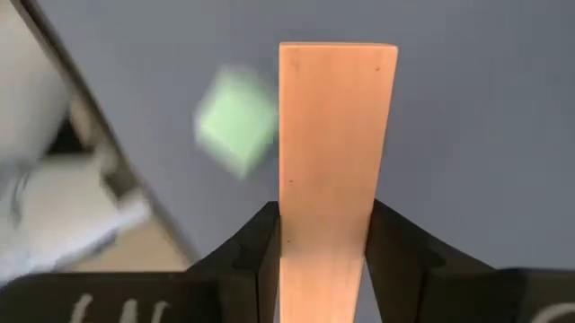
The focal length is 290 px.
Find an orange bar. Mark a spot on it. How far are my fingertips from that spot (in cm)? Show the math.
Where the fingertips would meet: at (317, 212), depth ≈ 10.9 cm
Orange bar: at (337, 135), depth ≈ 8.1 cm
Forward = object depth − fingertip depth = 8.1 − 10.9 = -2.8 cm
Right of the fingertips ≈ 0.3 cm
Down from the fingertips ≈ -2.6 cm
Total distance = √(forward² + right² + down²) = √((-2.8)² + 0.3² + (-2.6)²) = 3.8 cm
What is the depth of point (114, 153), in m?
0.181
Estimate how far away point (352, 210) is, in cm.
9.0
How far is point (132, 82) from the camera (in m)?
0.163
